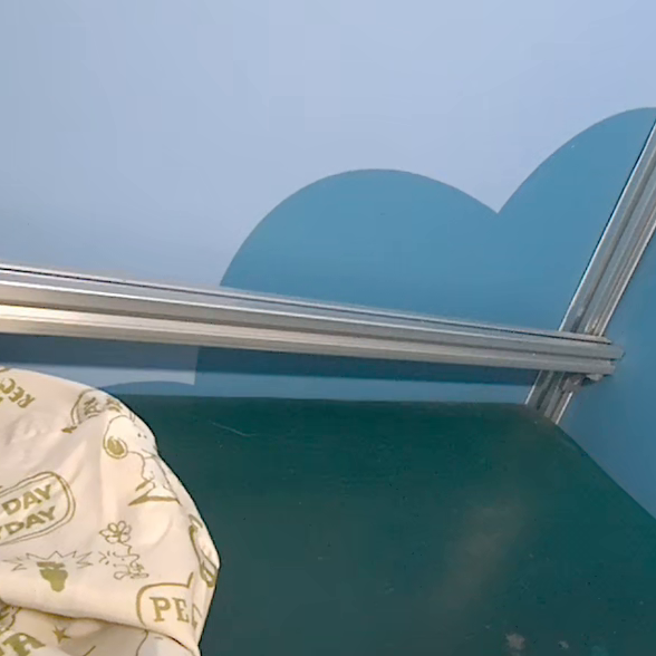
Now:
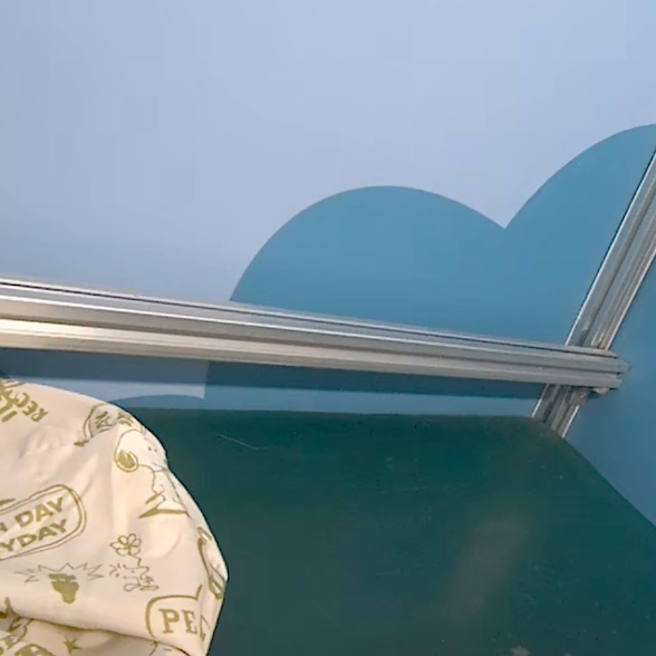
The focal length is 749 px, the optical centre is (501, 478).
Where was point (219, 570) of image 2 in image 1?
[210, 558]
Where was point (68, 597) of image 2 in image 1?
[57, 585]
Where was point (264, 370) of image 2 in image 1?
[255, 357]
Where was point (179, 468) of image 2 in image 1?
[169, 454]
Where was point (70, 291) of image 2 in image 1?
[58, 275]
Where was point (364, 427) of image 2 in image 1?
[356, 414]
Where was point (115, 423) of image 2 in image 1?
[103, 409]
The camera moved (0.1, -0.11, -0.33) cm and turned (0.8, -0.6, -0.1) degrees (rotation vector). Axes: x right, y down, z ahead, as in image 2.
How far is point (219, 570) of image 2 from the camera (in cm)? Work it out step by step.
Same point in image 1: (210, 558)
Lens distortion: small, but non-square pixels can throw off triangulation
Depth ≈ 39.6 cm
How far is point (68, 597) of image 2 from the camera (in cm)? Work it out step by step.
Same point in image 1: (57, 585)
Lens distortion: small, but non-square pixels can throw off triangulation
Depth ≈ 31.2 cm
